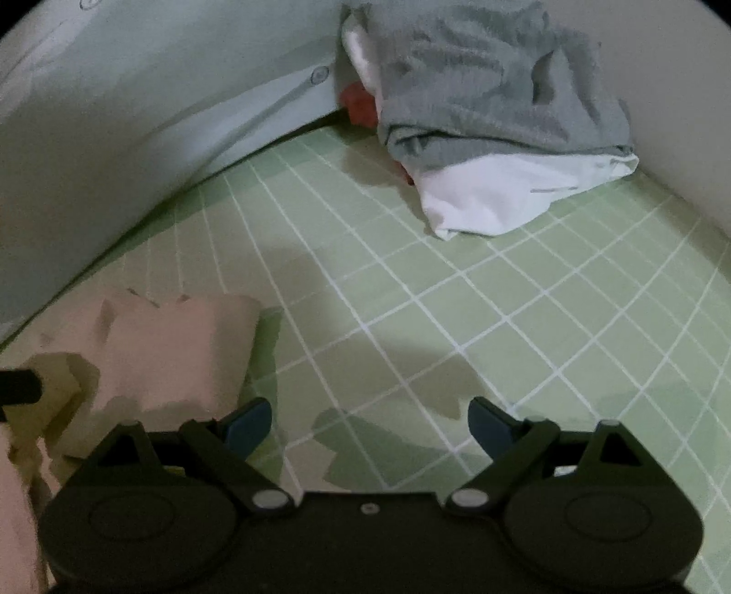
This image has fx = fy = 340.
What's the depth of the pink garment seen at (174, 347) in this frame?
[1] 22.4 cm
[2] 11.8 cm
[1] 22.4 cm
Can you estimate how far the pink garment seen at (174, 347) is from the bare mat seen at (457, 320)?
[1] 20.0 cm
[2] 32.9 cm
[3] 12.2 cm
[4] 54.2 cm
[1] 20.0 cm
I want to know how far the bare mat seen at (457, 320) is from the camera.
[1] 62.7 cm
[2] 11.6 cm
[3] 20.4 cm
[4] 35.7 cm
[3] 20.4 cm
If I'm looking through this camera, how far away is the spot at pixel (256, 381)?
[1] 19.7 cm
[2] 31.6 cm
[1] 19.7 cm
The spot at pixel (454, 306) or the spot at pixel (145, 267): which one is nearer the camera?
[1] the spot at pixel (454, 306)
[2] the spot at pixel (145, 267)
[1] the spot at pixel (454, 306)
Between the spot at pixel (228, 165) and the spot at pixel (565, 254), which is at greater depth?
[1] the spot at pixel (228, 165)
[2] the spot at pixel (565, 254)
[1] the spot at pixel (228, 165)
